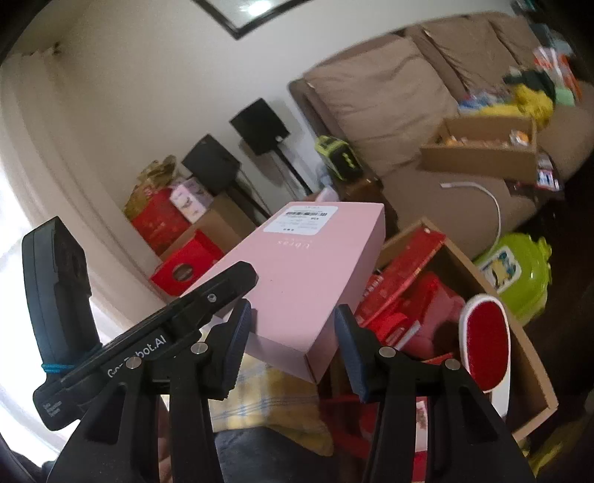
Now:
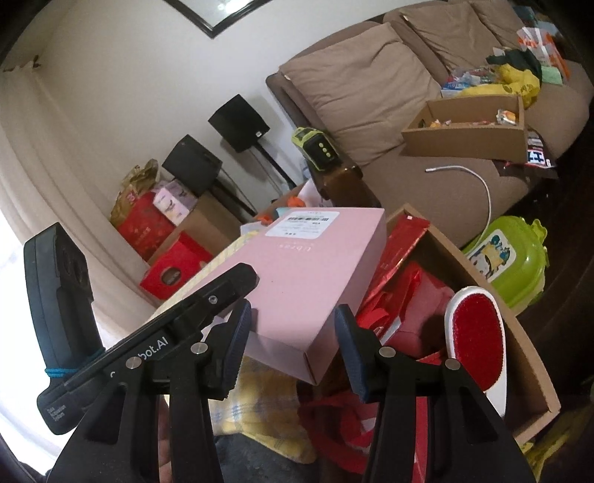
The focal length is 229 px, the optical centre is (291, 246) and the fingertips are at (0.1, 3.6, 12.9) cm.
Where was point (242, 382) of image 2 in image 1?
[269, 378]
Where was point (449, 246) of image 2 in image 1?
[462, 258]
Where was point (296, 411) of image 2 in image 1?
[316, 407]
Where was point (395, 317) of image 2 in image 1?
[413, 322]
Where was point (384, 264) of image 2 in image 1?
[402, 272]
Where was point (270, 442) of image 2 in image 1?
[294, 435]
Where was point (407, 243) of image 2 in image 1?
[424, 254]
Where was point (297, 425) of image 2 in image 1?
[318, 420]
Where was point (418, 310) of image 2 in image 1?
[433, 317]
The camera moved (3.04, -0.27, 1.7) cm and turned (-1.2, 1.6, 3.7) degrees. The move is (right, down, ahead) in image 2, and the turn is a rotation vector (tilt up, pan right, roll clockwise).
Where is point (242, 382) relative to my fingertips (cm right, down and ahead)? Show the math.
Same point in image 1: (269, 378)
Lens distortion: too large to triangulate
Depth by eye: about 20.6 cm
Right of the camera: about -5.1 cm
Down from the camera: about 14.3 cm
Offset = (right, down, depth) - fingertips = (-5.1, 14.3, 20.6) - (0.1, 3.6, 12.9) = (-5.2, 10.7, 7.7) cm
Between the fingers? no
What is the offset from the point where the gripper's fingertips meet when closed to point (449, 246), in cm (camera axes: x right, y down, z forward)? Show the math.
Same point in image 1: (462, 258)
Lens distortion: too large to triangulate
Depth by eye: about 24.4 cm
Right of the camera: about 20.2 cm
Down from the camera: about -0.1 cm
Offset = (right, down, depth) - fingertips = (20.2, -0.1, 24.4) - (0.1, 3.6, 12.9) = (20.1, -3.7, 11.5) cm
Between the fingers? no
